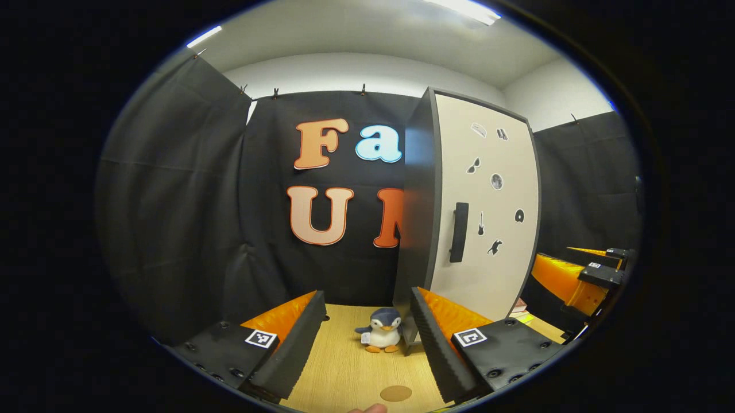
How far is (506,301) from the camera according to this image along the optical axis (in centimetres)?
38.7

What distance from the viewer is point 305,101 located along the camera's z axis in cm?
88.9

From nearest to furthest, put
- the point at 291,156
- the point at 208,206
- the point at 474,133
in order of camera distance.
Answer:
1. the point at 474,133
2. the point at 208,206
3. the point at 291,156

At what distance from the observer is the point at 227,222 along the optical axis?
70.7 cm

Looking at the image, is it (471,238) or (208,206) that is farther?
(208,206)

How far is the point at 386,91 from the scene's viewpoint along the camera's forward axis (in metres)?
0.927

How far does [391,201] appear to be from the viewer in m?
0.833

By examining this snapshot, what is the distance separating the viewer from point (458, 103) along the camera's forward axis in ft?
1.244

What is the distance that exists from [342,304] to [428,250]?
0.729 metres

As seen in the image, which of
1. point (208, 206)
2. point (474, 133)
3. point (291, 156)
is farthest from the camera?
point (291, 156)

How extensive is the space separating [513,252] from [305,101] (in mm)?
1276

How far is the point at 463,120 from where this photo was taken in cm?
37.9

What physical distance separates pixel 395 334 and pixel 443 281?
0.327m

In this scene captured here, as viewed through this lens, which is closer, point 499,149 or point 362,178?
point 499,149

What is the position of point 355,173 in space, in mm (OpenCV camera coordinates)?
(-48, -193, 869)

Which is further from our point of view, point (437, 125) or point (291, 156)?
point (291, 156)

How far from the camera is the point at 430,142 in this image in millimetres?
411

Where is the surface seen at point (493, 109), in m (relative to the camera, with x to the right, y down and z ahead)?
(0.394, -0.348, 0.381)

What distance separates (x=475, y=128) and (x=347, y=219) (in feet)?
2.217

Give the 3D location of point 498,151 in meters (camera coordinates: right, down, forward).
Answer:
(0.358, -0.175, 0.379)

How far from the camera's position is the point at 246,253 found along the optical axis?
30.95 inches

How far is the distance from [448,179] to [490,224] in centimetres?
17.1

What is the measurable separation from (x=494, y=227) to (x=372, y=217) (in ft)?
1.806
